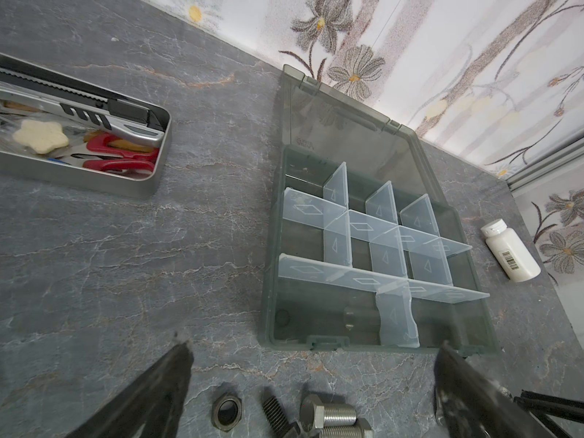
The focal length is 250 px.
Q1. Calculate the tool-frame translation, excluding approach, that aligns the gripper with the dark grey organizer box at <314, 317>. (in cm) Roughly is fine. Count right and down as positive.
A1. [1, 12]

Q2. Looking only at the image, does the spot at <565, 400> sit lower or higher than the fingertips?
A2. lower

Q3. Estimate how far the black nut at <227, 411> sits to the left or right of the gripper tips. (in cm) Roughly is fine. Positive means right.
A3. -6

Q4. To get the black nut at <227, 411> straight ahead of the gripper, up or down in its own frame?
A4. down

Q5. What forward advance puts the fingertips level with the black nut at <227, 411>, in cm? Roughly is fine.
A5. 4

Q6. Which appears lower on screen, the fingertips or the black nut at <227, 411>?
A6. the black nut at <227, 411>

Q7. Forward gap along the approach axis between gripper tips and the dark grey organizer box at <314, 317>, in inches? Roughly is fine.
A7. 5

